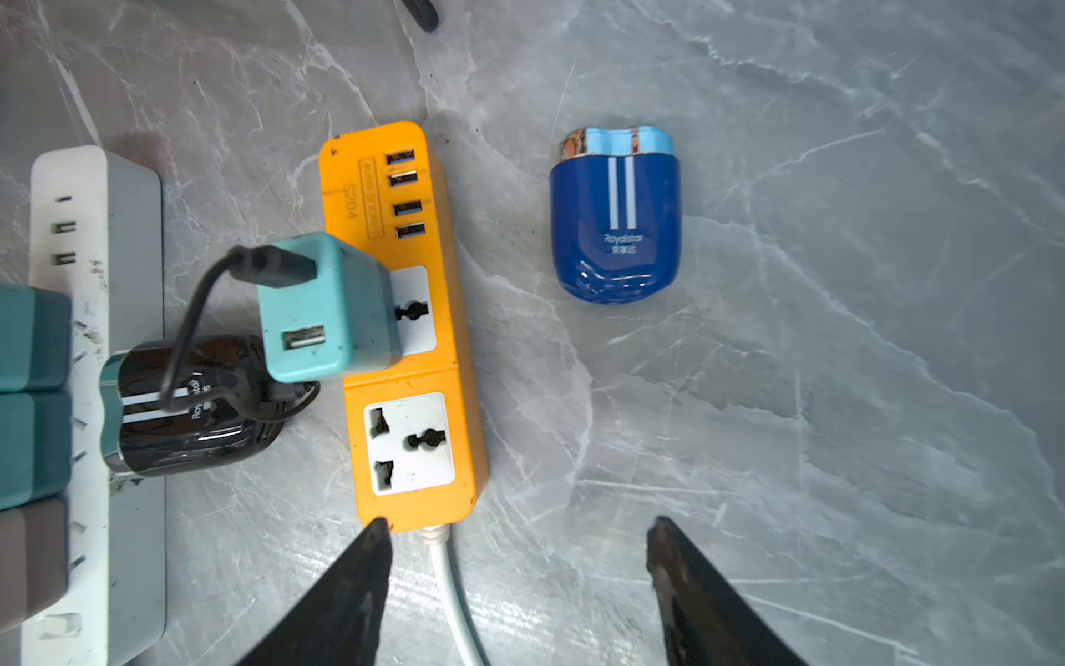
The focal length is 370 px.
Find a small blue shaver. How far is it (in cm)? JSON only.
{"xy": [617, 231], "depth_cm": 15.2}
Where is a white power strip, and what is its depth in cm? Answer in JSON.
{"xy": [92, 277], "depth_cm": 17.1}
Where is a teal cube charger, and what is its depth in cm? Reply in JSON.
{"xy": [323, 312], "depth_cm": 11.0}
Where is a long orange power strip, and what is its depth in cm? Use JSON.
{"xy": [403, 380], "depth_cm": 15.3}
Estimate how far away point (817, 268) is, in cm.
17.7
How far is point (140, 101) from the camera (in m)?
0.207
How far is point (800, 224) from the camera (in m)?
0.180
